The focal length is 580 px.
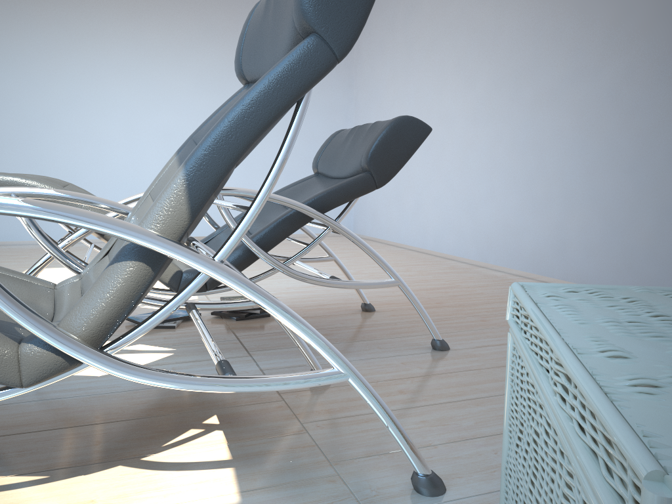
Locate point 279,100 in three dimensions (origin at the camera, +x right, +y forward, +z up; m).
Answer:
(-0.11, 1.13, 0.29)

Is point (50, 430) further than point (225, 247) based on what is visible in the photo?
Yes

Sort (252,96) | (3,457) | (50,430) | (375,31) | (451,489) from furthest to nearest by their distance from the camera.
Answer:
(375,31)
(50,430)
(3,457)
(451,489)
(252,96)

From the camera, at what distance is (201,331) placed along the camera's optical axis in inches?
58.8

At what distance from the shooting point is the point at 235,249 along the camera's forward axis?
7.03 feet

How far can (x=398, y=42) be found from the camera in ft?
19.9

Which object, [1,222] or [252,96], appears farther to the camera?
[1,222]

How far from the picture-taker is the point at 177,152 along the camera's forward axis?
1675 mm

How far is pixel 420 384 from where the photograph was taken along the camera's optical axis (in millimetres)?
1998

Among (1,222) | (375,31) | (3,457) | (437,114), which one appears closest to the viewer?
(3,457)

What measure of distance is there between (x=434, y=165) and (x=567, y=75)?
1.78 m

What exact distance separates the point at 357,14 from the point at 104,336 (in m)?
0.79

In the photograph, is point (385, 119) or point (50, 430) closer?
point (50, 430)

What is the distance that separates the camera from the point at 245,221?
1156 mm

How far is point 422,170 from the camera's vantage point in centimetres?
569

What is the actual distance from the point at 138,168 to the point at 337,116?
96.6 inches

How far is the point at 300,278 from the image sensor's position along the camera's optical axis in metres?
2.17

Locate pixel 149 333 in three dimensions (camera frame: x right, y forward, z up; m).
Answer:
(-0.85, 2.65, -0.37)

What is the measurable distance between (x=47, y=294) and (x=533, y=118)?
11.6 ft

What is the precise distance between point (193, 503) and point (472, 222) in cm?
401

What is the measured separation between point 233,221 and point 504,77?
313cm

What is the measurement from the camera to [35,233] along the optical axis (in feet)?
5.43

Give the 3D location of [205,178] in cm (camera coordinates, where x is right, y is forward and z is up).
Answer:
(-25, 111, 14)
